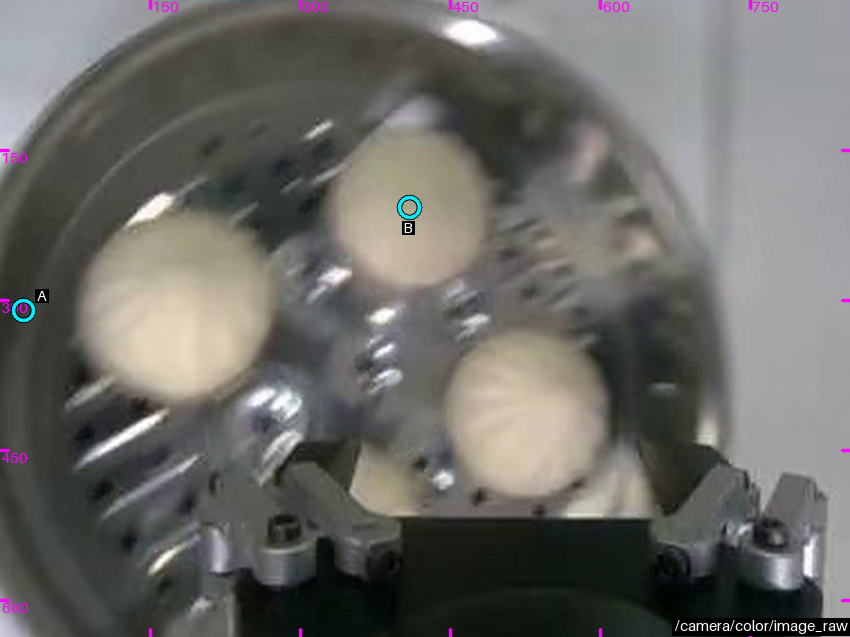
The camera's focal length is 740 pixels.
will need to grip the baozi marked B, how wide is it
7.4 cm

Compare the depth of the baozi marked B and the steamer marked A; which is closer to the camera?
the steamer

